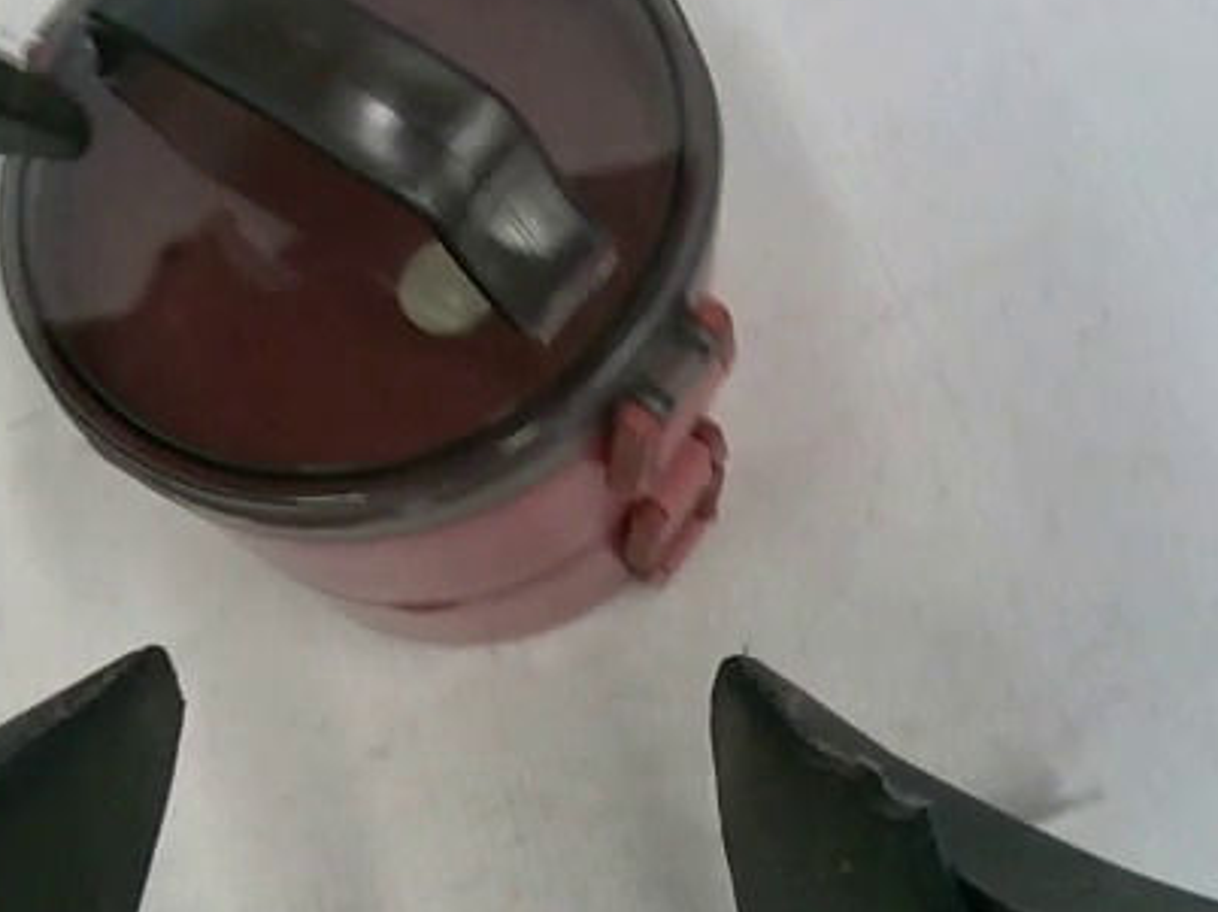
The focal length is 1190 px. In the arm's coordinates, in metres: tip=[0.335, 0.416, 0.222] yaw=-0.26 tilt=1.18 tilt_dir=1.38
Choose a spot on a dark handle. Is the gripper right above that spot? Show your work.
Dark handle: pixel (265, 34)
Where the gripper would land: (575, 804)
Error right in the picture: about -0.035 m
Error up in the picture: about 0.113 m
Picture right, in the arm's axes = (cos(yaw), sin(yaw)) = (cos(-0.26), sin(-0.26)) = (0.966, -0.257)
Picture up, in the arm's axes = (-sin(yaw), cos(yaw)) = (0.257, 0.966)
Move = error right * picture right + error up * picture up = -0.035 * (0.966, -0.257) + 0.113 * (0.257, 0.966) = (-0.005, 0.118) m
New position = tip + move = (0.335, 0.416) + (-0.005, 0.118) = (0.330, 0.534) m
Length of the move = sqrt((-0.005)^2 + 0.118^2) = 0.118 m
Lined up (within 0.02 m)? 0.118 >= 0.02, so no
